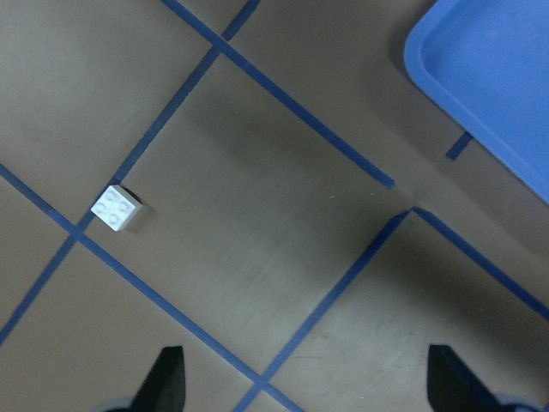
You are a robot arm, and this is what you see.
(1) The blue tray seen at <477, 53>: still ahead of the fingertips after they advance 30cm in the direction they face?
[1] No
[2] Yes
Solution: 1
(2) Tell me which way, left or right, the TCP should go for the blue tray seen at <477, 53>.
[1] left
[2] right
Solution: 2
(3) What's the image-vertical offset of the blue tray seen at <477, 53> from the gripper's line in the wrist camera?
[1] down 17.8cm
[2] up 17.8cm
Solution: 2
